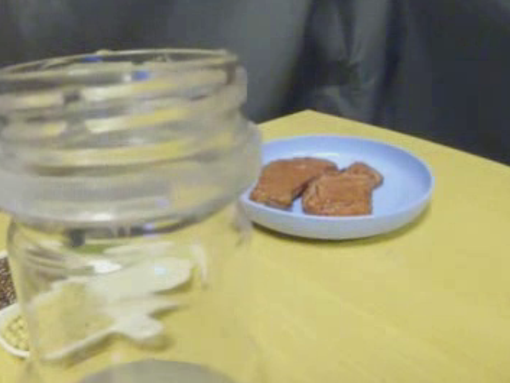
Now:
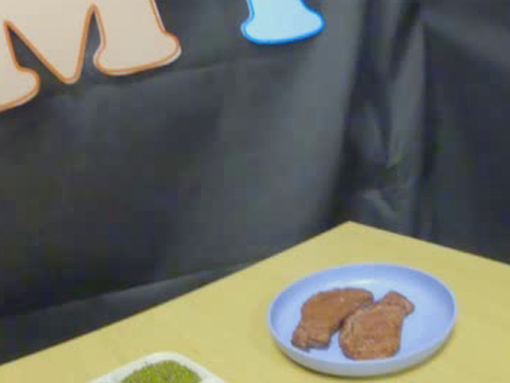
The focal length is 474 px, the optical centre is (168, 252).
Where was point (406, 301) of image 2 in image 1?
[375, 172]
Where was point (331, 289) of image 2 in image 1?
[291, 158]
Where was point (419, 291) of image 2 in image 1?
[390, 164]
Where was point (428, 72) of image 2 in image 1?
out of view
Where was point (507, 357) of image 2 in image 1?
[488, 239]
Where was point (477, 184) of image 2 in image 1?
[439, 97]
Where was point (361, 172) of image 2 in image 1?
[321, 69]
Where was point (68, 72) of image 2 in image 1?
out of view
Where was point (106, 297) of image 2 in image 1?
hidden
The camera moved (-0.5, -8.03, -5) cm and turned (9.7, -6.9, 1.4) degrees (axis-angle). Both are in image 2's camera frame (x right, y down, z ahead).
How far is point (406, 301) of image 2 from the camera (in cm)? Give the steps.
In image 1: (375, 172)
Lens distortion: too large to triangulate
Estimated depth ≈ 46.3 cm
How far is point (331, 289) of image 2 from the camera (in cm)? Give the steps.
In image 1: (291, 158)
Lens distortion: too large to triangulate
Estimated depth ≈ 51.8 cm
